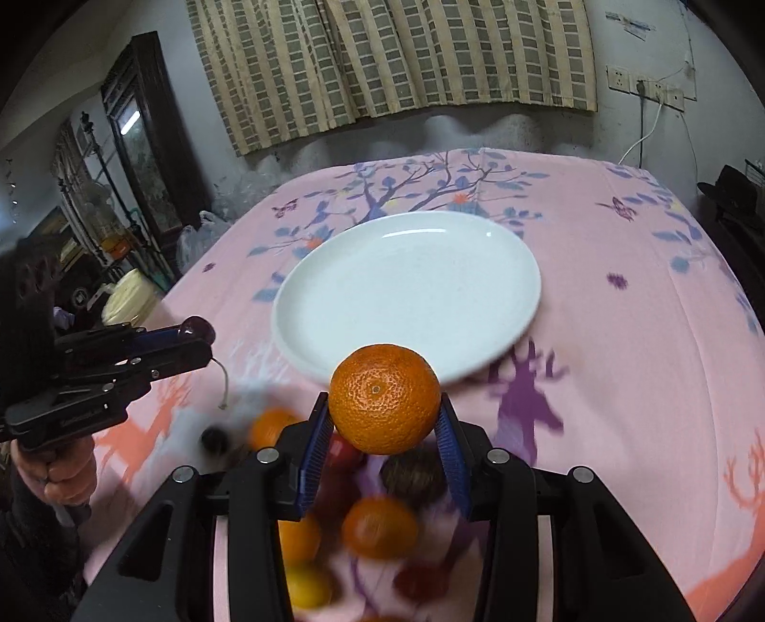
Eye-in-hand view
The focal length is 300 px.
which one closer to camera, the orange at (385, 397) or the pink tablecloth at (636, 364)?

The orange sits closer.

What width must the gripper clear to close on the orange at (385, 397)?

Probably around 4.3 cm.

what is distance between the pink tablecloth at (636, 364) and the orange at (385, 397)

21.6 cm or so.

